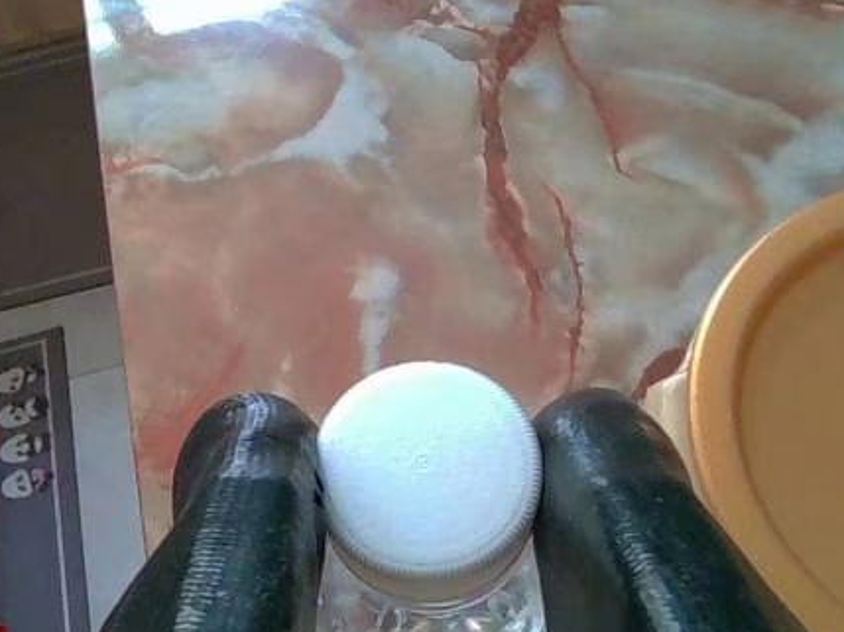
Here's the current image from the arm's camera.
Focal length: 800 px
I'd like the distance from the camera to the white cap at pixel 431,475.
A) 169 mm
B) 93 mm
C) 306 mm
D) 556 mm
B) 93 mm
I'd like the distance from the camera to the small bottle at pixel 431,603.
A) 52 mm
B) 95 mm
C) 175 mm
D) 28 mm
B) 95 mm
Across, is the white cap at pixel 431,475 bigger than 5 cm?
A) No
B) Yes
A) No
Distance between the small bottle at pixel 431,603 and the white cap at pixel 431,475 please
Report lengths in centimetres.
1.6 cm
